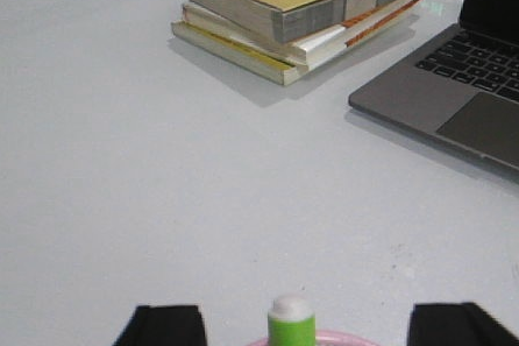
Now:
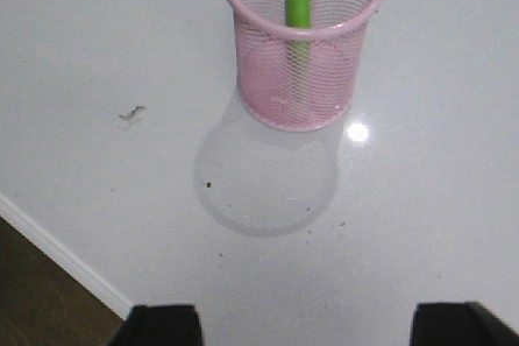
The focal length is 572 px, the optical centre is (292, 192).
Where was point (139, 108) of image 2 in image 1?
out of view
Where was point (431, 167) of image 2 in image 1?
out of view
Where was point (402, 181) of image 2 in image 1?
out of view
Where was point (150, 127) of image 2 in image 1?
out of view
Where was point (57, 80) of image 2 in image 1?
out of view
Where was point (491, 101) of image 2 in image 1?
out of view
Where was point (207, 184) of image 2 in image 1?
out of view
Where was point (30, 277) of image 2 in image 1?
out of view
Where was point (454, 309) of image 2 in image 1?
on the gripper
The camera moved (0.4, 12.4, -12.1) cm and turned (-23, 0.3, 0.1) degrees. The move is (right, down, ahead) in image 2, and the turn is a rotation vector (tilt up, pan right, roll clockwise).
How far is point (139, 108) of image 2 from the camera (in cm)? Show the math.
Match in image 1: out of view, so can't triangulate
Depth by eye ≈ 38.4 cm
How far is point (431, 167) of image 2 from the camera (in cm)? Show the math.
Match in image 1: out of view, so can't triangulate
Depth by eye ≈ 37.5 cm
